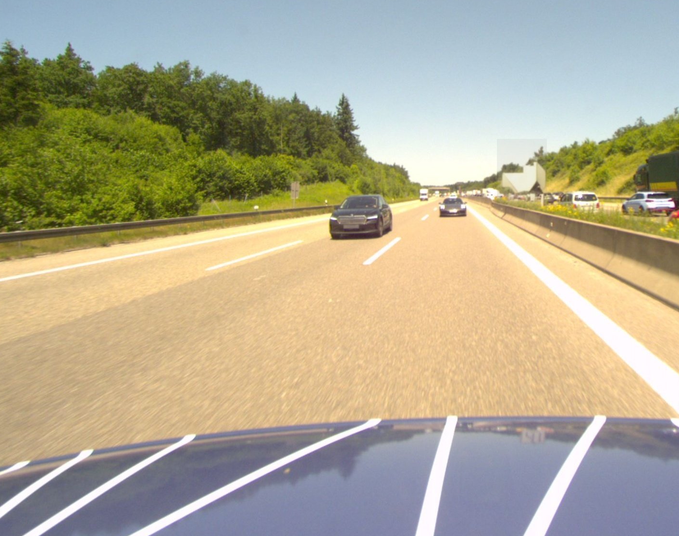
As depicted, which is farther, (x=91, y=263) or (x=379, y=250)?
(x=91, y=263)

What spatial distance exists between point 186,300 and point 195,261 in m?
5.21

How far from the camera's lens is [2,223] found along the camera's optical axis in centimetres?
2006

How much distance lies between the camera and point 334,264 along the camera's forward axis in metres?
11.3

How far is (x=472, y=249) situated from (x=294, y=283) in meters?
5.67

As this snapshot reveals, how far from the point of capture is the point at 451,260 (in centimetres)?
1049

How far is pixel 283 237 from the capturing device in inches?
765

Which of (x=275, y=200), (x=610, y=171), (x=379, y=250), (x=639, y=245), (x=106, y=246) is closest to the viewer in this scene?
(x=639, y=245)

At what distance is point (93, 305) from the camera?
341 inches

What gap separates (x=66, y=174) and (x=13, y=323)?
20.6 m

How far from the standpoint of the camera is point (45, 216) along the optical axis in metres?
22.0

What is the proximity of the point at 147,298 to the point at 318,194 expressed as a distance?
5620 cm

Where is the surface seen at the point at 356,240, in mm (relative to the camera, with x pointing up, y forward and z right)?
(1041, 16808, 797)

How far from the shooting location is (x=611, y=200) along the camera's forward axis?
1968 inches

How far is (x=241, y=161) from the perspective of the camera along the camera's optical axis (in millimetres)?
60912

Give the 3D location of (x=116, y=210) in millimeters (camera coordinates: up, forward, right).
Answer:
(3158, 25655, -10712)

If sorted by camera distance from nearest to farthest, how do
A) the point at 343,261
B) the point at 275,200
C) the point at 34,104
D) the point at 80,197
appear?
the point at 343,261 < the point at 80,197 < the point at 275,200 < the point at 34,104

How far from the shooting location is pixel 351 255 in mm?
12635

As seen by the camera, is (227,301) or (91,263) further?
(91,263)

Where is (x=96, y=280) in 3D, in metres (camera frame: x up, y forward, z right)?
(-0.14, 11.25, -4.94)

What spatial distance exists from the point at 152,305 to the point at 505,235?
40.0ft

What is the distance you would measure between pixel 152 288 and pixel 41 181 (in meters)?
17.3

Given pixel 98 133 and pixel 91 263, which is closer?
pixel 91 263
